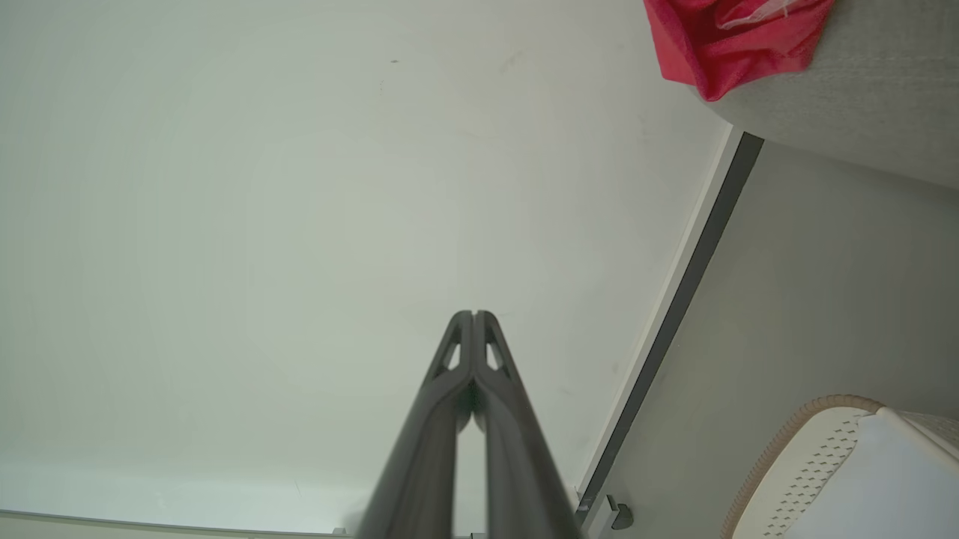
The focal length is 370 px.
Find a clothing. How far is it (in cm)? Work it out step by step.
Location: (730, 37)
Edge pixels: (655, 50), (814, 50)
Apparent size = 814 − 655 = 159 px
Real size ≈ 8.9 cm
Depth = focal length × real size ÷ apparent size = 370 × 8.9 ÷ 159 = 20.7 cm
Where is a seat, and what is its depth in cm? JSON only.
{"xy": [869, 90], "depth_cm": 16.7}
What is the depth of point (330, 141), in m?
0.552
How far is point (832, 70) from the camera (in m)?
0.178
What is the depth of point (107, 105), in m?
0.502
